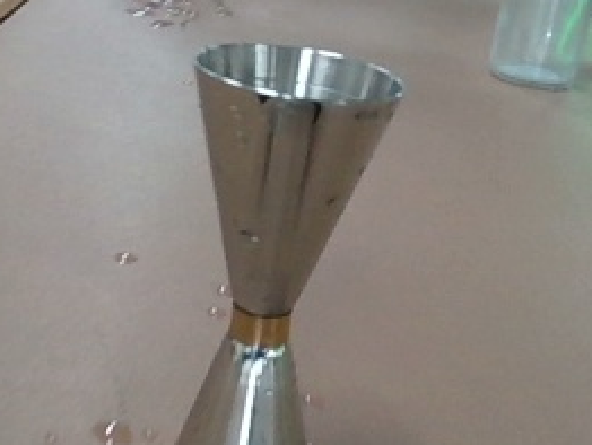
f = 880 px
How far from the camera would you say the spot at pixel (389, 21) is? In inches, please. It's roughly 35.9 inches from the lens.
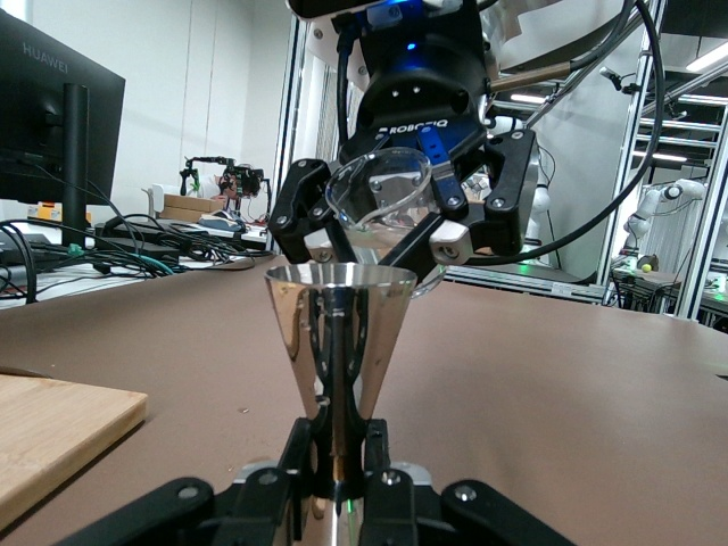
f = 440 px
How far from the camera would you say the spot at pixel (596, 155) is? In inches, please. It's roughly 84.2 inches from the lens.
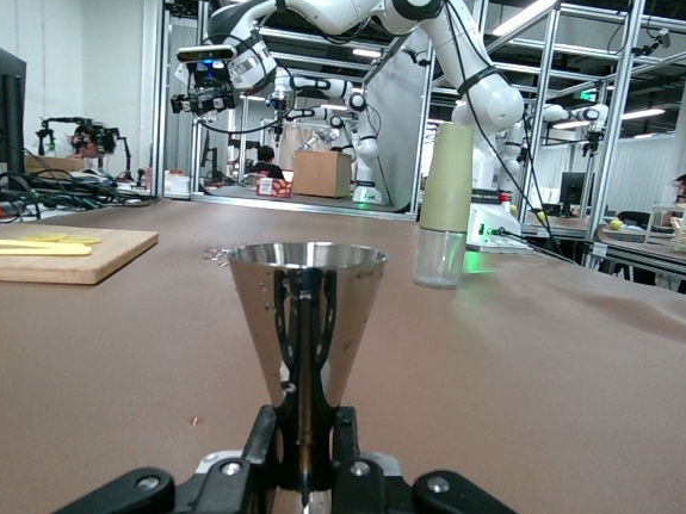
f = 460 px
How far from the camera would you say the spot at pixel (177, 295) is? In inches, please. It's roughly 19.7 inches from the lens.
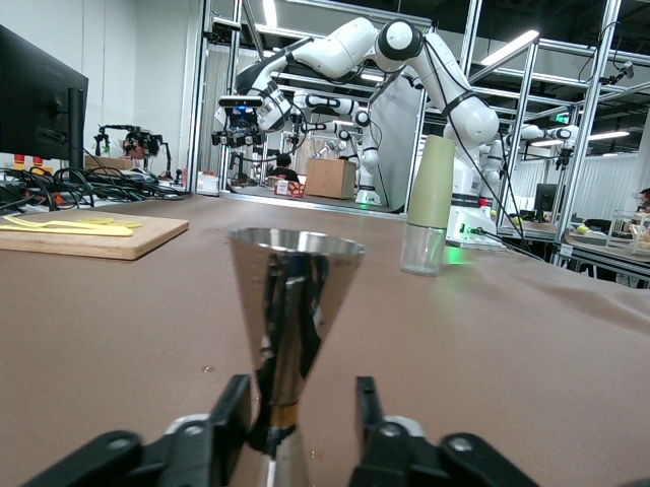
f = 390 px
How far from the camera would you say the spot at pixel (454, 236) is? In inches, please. It's roughly 45.8 inches from the lens.
